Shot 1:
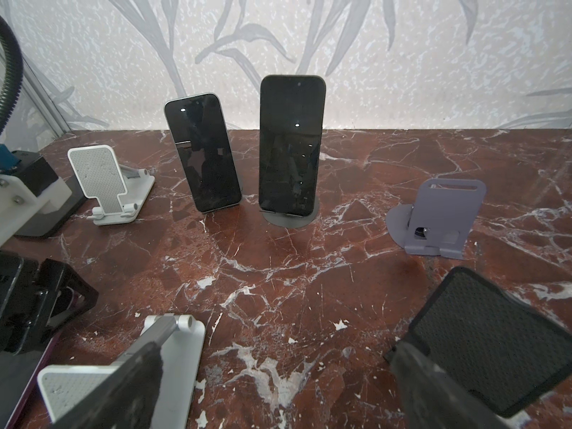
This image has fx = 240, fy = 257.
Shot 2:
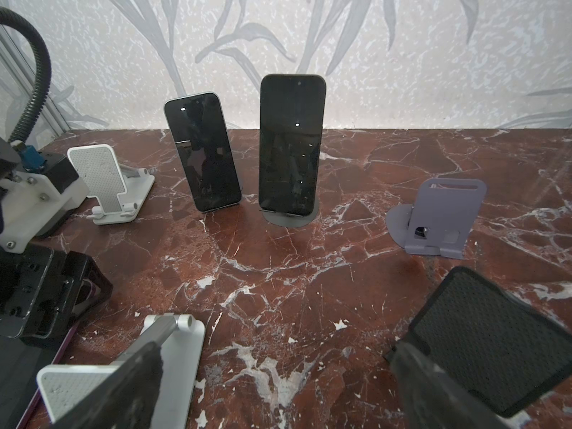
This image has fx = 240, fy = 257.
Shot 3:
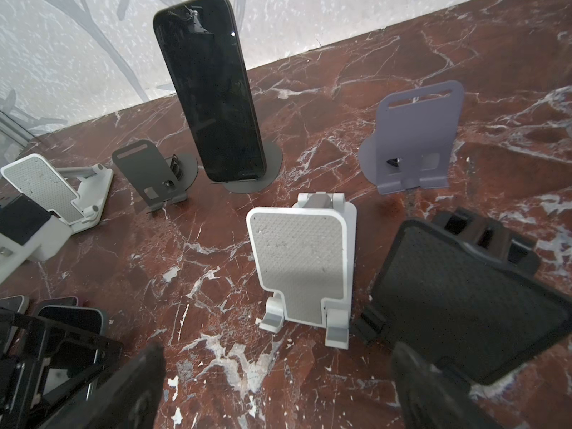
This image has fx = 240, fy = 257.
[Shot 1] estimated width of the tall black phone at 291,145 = 71 mm
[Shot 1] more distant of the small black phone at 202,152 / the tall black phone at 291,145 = The small black phone
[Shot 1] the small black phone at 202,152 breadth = 69 mm
